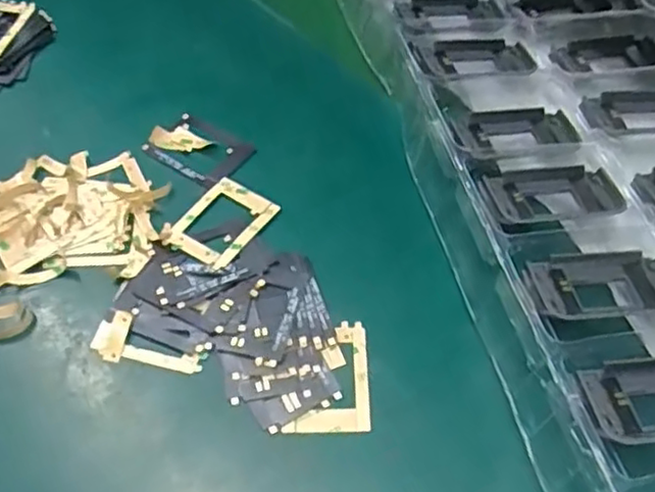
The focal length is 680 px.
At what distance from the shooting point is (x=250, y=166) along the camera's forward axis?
396mm

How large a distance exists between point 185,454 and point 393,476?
0.297ft

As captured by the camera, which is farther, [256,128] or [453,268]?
[256,128]

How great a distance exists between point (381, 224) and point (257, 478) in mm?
152

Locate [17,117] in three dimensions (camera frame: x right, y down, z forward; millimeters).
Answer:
(-188, -78, 416)

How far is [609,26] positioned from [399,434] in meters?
0.333

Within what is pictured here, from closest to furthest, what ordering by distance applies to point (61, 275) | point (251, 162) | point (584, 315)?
point (584, 315) → point (61, 275) → point (251, 162)

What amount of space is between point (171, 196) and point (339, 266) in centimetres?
10.3

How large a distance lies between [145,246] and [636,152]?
0.283 metres

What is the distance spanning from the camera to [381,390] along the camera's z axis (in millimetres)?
317

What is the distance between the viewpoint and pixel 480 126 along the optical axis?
15.85 inches

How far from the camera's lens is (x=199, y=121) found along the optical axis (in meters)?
0.413

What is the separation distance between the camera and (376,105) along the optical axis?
42.6 centimetres

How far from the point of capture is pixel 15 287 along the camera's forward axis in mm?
345

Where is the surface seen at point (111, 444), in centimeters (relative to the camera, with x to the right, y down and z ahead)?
(-9.4, 8.7, 29.9)

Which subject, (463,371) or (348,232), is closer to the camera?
(463,371)

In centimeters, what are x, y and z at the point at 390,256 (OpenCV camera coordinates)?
(3.3, 0.6, 36.4)

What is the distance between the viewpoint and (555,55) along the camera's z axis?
1.491 ft

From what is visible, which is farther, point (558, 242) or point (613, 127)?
point (613, 127)

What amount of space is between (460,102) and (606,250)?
5.04 inches

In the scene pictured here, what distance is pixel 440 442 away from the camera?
0.302 m

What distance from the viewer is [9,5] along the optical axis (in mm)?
463

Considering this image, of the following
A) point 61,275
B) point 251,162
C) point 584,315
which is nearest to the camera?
point 584,315
